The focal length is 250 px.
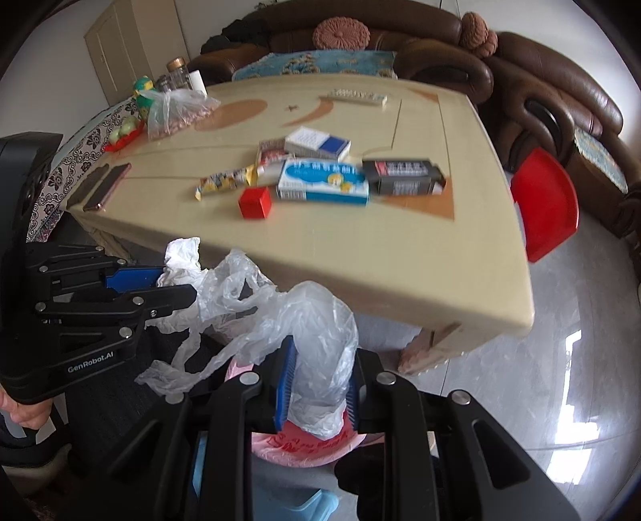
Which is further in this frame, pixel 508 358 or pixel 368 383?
pixel 508 358

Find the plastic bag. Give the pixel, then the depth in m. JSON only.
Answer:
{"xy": [305, 321], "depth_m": 0.108}

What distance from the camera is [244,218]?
0.30 meters

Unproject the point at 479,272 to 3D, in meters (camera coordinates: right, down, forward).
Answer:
(0.184, 0.003, 0.236)

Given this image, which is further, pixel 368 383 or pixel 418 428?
pixel 368 383

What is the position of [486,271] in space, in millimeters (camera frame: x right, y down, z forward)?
(194, 1, 235)

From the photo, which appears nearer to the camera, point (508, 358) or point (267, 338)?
point (267, 338)

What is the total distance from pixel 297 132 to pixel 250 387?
1.218 ft

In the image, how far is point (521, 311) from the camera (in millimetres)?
205

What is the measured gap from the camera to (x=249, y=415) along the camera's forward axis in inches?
2.52

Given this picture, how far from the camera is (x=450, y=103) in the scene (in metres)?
0.50

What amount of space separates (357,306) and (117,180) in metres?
0.62

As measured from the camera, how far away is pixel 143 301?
0.373ft

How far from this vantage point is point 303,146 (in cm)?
32.3

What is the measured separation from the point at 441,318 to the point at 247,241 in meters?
0.24

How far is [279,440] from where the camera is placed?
38.0 cm

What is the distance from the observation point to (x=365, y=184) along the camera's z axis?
28.9 centimetres

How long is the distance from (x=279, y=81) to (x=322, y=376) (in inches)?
35.84
